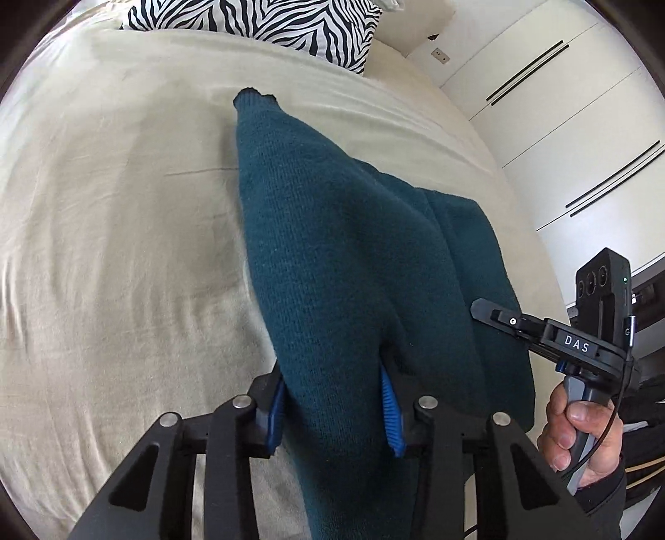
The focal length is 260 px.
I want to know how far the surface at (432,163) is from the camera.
about 0.333 m
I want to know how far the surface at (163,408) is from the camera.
about 0.089 m
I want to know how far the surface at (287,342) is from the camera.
about 0.097 m
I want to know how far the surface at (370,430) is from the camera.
about 0.091 m
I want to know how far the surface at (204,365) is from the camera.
about 0.107 m
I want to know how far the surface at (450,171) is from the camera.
about 0.364 m
